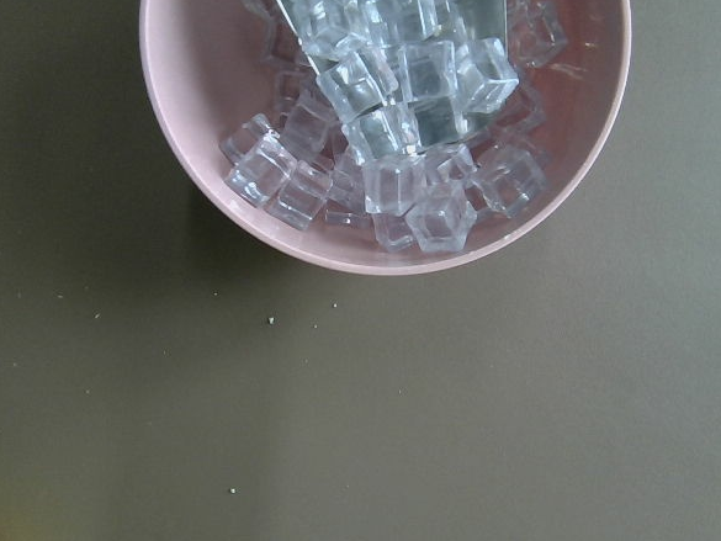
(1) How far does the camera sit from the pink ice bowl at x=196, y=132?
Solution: 249 millimeters
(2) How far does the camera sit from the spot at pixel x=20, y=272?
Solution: 326 millimeters
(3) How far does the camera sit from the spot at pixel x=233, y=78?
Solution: 289 millimeters
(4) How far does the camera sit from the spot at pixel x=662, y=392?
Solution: 327 millimeters
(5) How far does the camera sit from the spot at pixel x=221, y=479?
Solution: 327 millimeters
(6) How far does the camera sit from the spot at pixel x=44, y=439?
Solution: 327 millimeters
